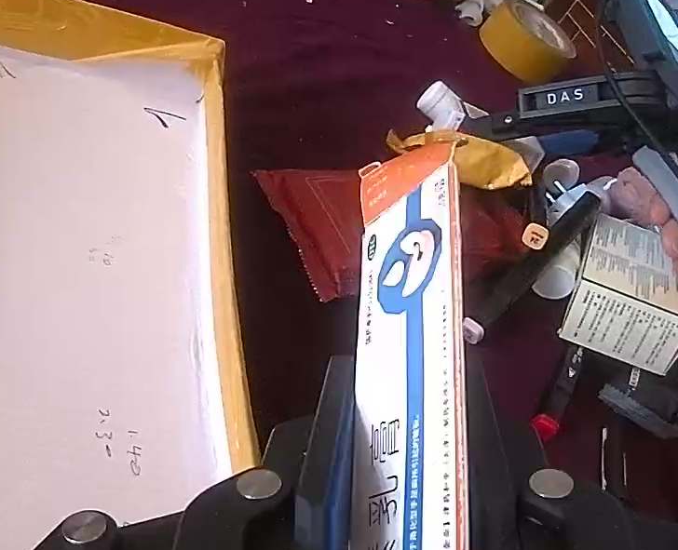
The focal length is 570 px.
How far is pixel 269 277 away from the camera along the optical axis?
0.833 feet

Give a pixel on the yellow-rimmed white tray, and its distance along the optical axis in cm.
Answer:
(219,198), 21.1 cm

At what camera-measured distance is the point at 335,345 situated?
0.248 metres

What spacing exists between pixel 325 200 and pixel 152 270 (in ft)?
0.306

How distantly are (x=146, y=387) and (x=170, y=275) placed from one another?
0.168 feet

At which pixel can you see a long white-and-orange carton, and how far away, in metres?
(410, 440), 0.094 metres

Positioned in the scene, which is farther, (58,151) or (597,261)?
(597,261)

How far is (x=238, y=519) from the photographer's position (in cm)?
7.6

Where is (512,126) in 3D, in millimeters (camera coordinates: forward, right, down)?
(316, 101, -87)

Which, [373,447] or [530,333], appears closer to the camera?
[373,447]

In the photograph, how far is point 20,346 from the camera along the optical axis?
0.178 m

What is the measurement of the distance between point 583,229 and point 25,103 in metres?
0.325

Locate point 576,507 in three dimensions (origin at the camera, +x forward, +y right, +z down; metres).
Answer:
(0.073, 0.033, 0.034)

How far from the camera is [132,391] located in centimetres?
19.0

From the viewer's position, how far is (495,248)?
30.7 cm

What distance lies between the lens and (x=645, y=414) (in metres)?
0.281

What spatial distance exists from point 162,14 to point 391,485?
348mm

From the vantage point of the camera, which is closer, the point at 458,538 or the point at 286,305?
the point at 458,538

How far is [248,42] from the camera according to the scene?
364 millimetres
